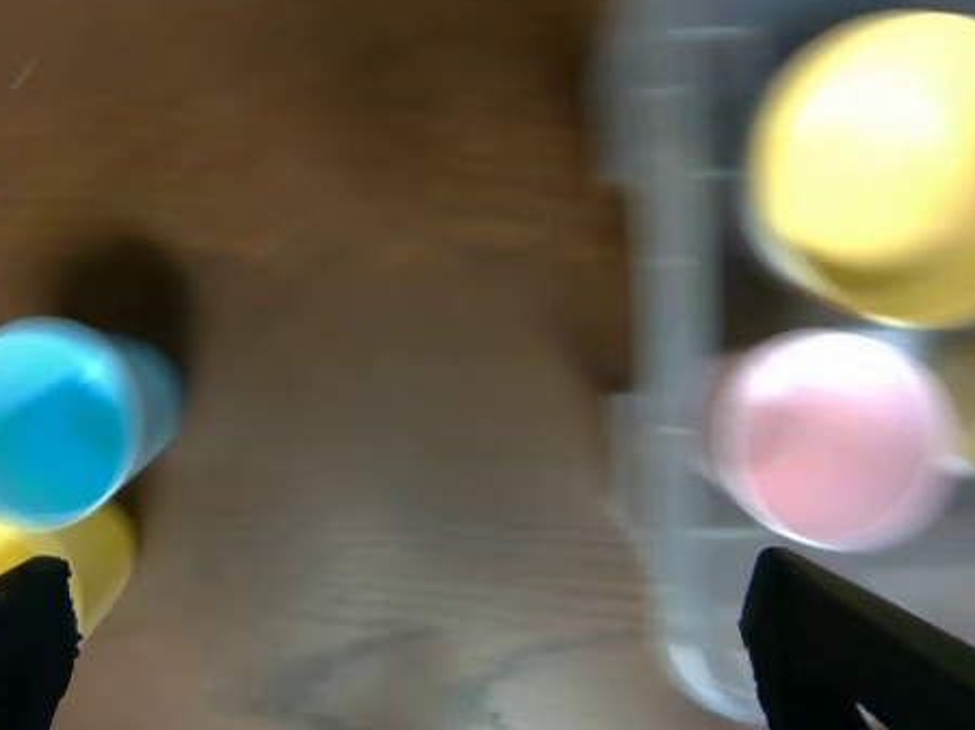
If the light blue cup at (59, 401) should be pushed away from the pink cup at (850, 462), do the fingers go on its right or left side in the camera image? Answer: Right.
Scanning the picture right to left like Arabic text, which would you reach first, the light blue cup at (59, 401) or the pink cup at (850, 462)? Answer: The pink cup.
